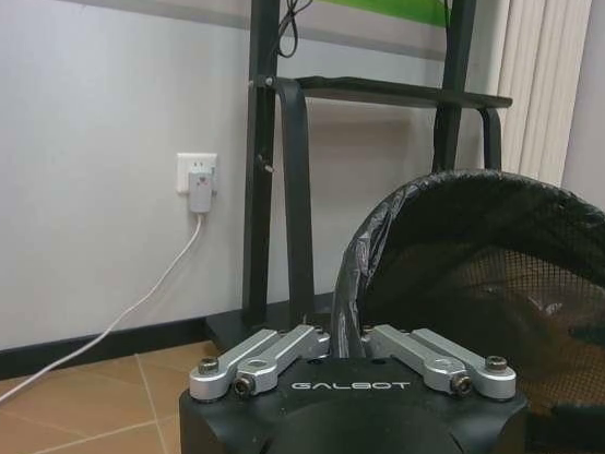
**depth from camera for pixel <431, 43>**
About 112.7 centimetres.

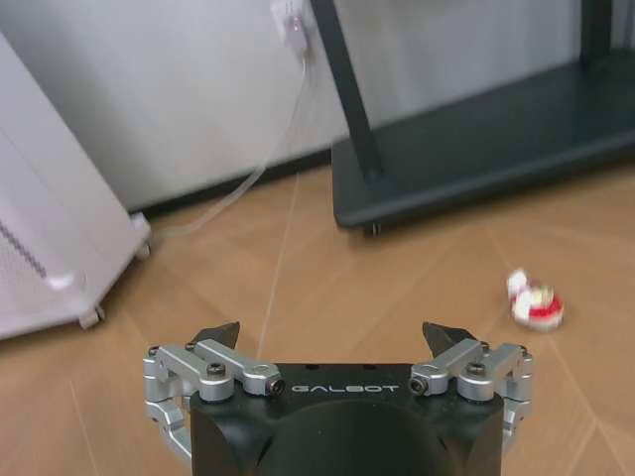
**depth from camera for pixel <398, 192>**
About 69.9 centimetres.

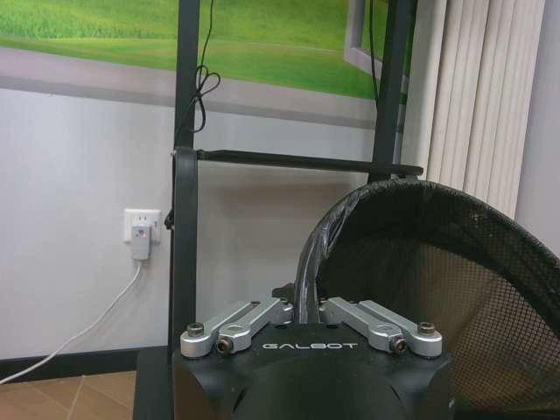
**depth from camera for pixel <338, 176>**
About 102.1 centimetres.

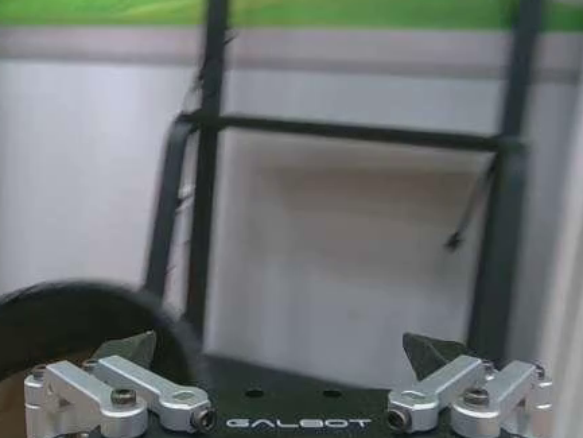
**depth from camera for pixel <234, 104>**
About 111.6 centimetres.

